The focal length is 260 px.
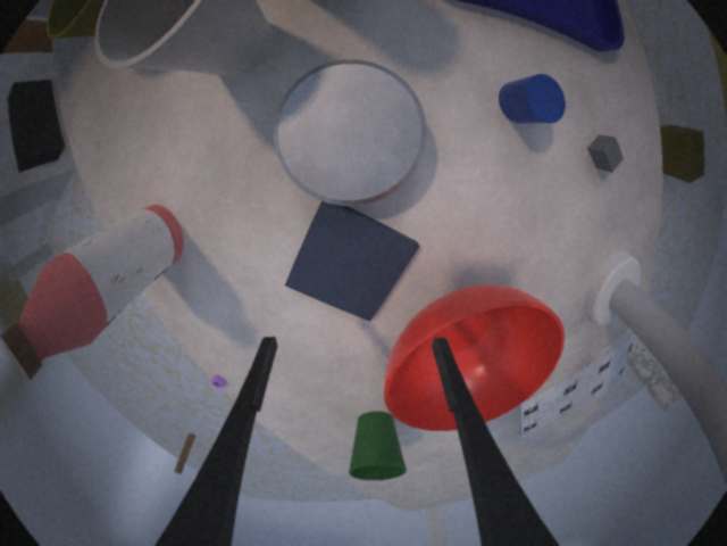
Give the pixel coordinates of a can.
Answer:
(350,132)

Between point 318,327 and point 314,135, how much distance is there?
0.16 metres

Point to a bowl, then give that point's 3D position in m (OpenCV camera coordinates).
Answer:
(482,350), at (0.119, 0.078, 0.238)

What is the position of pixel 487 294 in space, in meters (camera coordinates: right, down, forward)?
(0.077, 0.013, 0.149)

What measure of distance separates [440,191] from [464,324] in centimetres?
12.2

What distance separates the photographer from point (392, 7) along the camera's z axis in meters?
0.11

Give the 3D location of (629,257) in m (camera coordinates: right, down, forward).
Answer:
(0.287, -0.017, 0.179)

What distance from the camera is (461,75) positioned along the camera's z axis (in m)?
0.13

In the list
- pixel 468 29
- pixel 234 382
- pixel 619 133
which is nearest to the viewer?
pixel 468 29

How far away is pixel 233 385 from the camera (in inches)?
10.81

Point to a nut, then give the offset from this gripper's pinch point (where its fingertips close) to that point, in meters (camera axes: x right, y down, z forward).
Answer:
[218,381], offset (-0.167, 0.096, 0.141)

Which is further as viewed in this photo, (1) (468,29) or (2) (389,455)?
(2) (389,455)

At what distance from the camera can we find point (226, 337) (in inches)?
9.31

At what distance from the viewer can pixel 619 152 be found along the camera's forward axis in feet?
0.42

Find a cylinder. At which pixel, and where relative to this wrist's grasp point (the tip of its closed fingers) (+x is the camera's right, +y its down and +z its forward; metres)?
(533, 100), offset (0.104, -0.134, -0.010)

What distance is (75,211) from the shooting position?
99.9 centimetres

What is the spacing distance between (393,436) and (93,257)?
0.33 metres

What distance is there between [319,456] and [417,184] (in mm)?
438

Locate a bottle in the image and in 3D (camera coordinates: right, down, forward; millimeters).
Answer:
(92, 286), at (-153, 7, 92)

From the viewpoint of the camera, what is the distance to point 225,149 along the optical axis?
15.6 cm

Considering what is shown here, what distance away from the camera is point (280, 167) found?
0.16 metres

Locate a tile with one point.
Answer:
(350, 261)

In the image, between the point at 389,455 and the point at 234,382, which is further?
the point at 234,382
